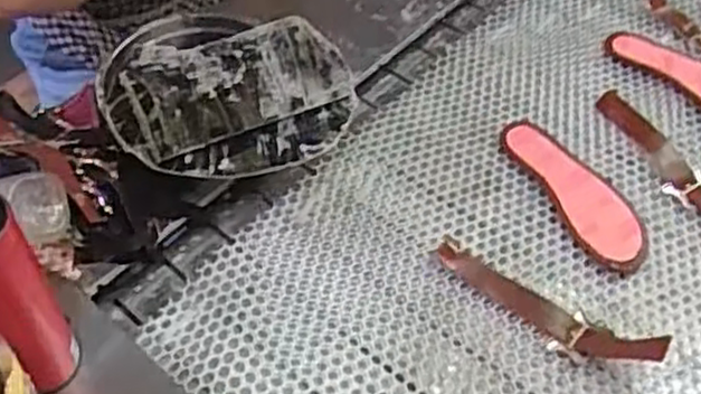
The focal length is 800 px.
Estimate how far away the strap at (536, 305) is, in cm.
80.1
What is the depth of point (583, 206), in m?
0.913
